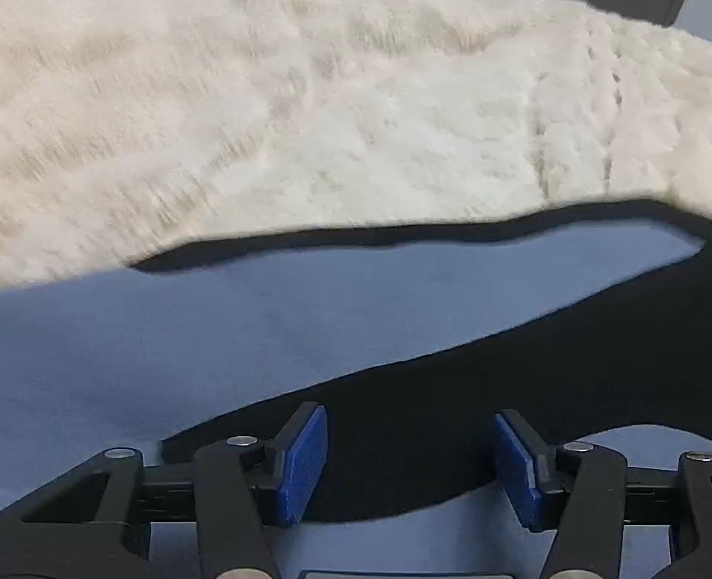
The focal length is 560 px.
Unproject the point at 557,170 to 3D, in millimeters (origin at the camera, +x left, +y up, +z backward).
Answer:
(-139, 84, -368)

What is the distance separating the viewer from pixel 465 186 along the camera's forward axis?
0.33m

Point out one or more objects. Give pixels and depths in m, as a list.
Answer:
- cream fluffy blanket (280, 95): 0.366 m

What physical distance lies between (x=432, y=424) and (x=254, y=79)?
292mm

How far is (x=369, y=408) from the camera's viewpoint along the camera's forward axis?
0.16m

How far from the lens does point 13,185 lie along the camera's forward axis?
219 millimetres

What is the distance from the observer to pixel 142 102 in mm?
298

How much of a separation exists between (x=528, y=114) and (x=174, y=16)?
307 millimetres

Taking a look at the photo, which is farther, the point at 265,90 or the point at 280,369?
the point at 265,90

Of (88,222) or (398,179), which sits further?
(398,179)

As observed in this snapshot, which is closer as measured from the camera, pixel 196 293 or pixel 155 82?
pixel 196 293

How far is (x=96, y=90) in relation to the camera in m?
0.29

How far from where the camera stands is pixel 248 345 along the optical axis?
172 millimetres

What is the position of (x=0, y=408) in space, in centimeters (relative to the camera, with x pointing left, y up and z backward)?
(9.7, -3.2, -12.8)

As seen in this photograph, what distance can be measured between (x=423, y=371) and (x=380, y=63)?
38.7 cm

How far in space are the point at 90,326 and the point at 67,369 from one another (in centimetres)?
1.7

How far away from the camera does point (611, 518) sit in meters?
0.07

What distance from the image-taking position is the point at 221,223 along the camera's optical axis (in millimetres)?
246
